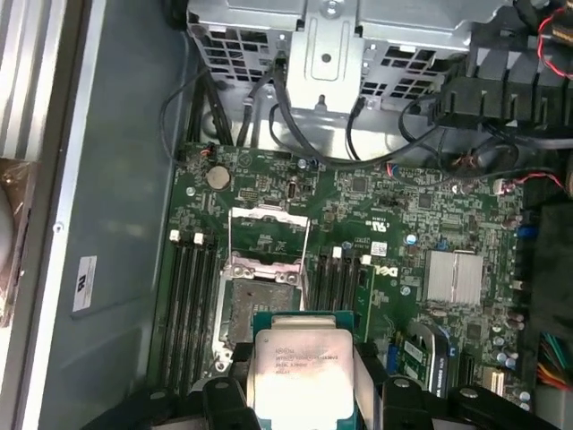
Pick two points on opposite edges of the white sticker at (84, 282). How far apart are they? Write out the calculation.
Real size: about 3.1 cm
Opposite edges: (80, 310), (88, 256)
Size in pixels = sqrt((88 - 80)^2 + (310 - 256)^2) = 55 px
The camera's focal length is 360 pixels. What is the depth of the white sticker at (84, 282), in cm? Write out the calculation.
Distance from the camera = focal length * real size / size in pixels = 360 * 3.1 / 55 = 20.3 cm
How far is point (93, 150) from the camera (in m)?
0.187
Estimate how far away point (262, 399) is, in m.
0.152
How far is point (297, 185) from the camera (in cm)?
30.5
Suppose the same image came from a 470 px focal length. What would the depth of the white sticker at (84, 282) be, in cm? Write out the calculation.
Distance from the camera = focal length * real size / size in pixels = 470 * 3.1 / 55 = 26.5 cm
